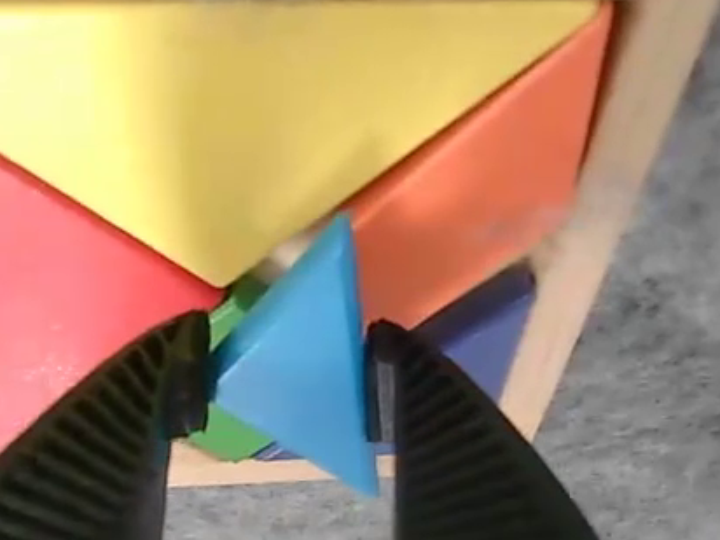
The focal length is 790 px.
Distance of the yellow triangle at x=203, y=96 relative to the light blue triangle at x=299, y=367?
4.3 centimetres
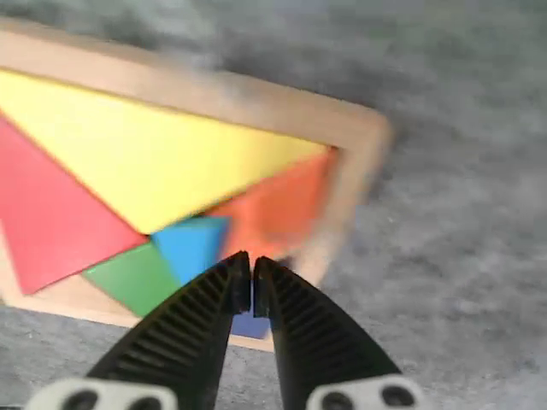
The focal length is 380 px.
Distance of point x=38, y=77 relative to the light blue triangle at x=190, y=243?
7.1 centimetres
